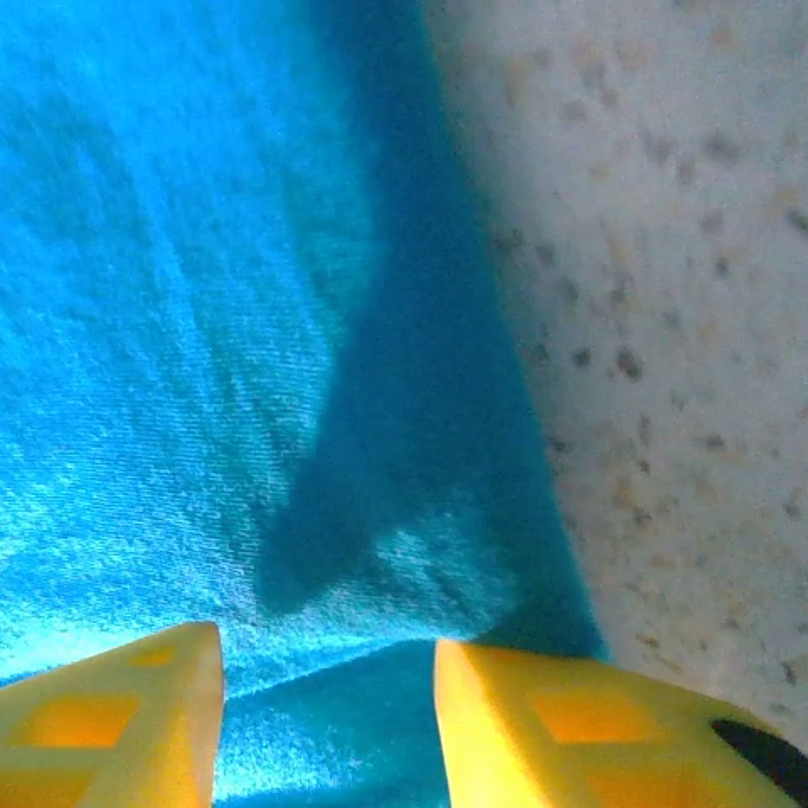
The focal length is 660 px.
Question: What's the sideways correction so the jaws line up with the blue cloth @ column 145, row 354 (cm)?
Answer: Left by 2.7 centimetres

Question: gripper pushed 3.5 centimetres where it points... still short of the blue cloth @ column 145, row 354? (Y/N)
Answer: N

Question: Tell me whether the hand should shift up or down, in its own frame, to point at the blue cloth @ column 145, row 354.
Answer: Up

